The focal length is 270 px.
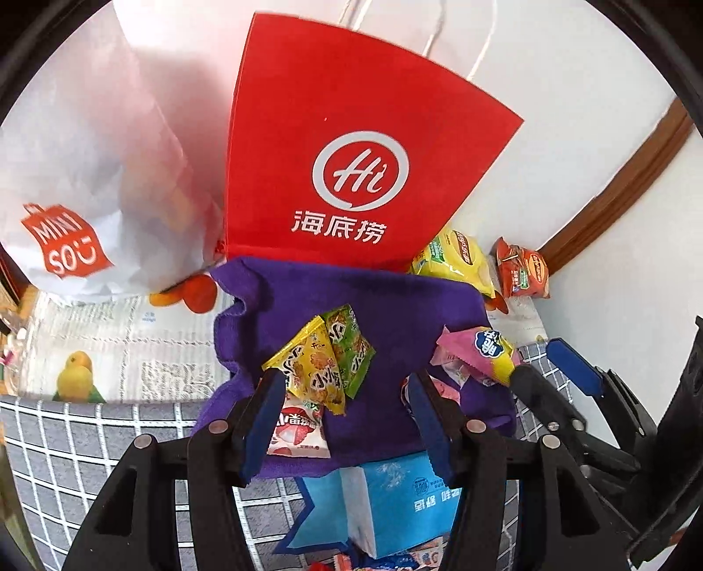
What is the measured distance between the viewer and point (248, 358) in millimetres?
233

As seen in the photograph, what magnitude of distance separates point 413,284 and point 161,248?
0.974 ft

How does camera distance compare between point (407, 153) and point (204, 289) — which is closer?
point (407, 153)

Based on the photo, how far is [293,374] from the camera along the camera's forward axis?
0.22 m

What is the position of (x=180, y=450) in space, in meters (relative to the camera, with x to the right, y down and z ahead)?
(-0.053, 0.047, 0.066)

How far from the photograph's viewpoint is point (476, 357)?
271mm

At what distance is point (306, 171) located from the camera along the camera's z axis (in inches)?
7.96

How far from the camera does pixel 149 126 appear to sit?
0.424 feet

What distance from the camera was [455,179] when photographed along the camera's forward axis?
22.2 cm

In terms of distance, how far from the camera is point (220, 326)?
0.22 meters

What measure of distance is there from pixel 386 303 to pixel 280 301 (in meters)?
0.13

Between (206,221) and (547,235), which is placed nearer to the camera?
(206,221)

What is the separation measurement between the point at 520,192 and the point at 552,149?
110 mm

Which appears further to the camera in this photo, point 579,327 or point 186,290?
point 579,327

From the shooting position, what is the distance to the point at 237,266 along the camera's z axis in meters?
0.26

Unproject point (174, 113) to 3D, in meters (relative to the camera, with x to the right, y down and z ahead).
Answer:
(-0.179, -0.199, 0.184)

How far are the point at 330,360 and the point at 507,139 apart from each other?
10.02 inches

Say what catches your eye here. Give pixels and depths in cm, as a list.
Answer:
- green packet (352,347): 24.5 cm
